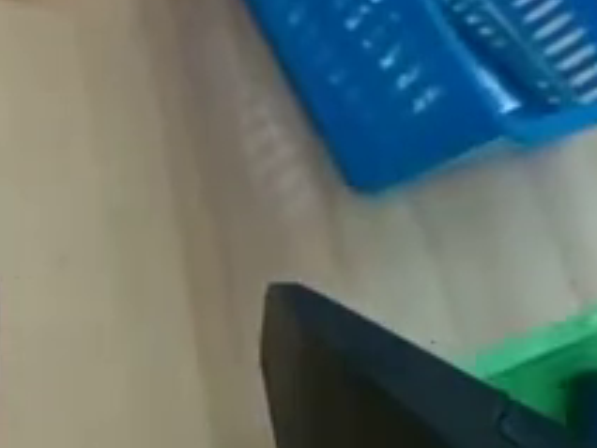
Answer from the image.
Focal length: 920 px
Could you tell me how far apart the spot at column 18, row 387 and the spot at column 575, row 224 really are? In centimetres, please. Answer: 20.9 cm
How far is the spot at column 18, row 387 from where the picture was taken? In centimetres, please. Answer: 17.8 cm
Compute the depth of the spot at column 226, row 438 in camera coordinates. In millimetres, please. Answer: 204 mm
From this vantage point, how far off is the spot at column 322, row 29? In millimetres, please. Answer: 253 mm
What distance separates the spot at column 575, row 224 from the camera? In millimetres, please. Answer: 328 mm
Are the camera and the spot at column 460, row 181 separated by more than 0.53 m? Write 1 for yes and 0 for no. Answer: 0
